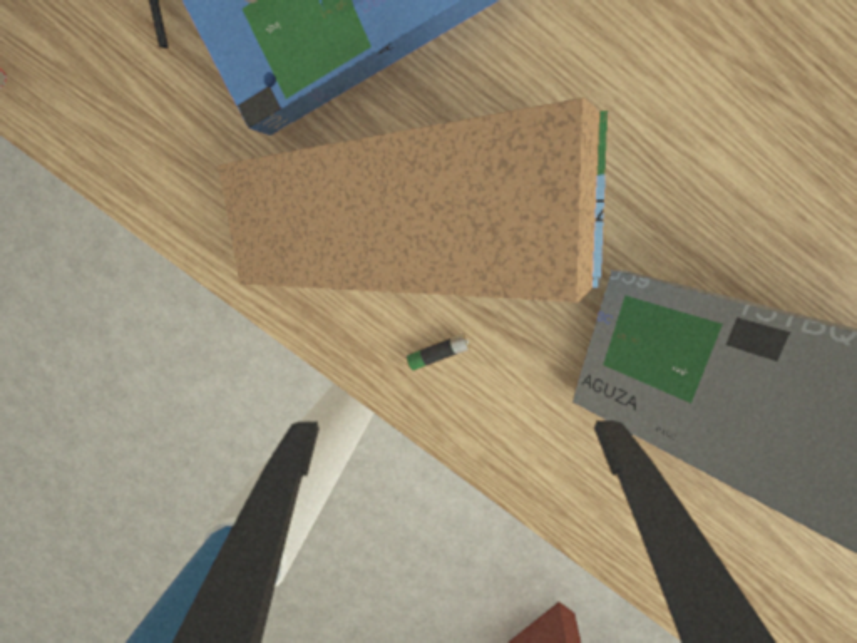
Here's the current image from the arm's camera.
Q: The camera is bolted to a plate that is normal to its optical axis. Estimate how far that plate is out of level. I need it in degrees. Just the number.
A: 17
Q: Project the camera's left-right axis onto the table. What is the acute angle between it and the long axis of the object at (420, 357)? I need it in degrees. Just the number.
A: 24
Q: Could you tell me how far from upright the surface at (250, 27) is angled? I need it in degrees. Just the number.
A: 90
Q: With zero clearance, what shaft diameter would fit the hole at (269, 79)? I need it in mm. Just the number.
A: 9
